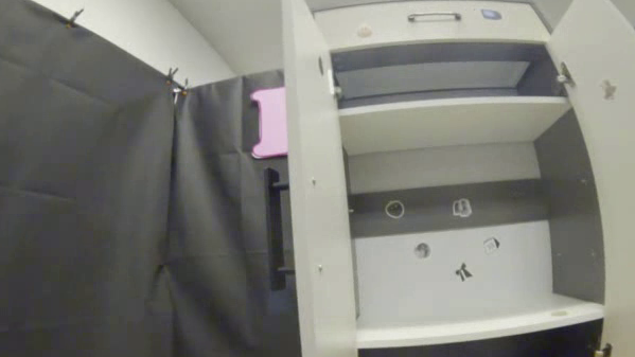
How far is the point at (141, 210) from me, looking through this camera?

Around 111.5 centimeters.

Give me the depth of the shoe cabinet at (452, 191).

Around 81.2 centimeters.

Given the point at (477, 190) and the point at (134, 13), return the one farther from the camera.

The point at (134, 13).

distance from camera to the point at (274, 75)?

Around 135.2 centimeters.

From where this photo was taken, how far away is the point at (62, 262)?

Around 73.9 centimeters.

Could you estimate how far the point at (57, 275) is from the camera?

Around 71.1 centimeters.

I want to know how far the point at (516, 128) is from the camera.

Around 70.9 centimeters.

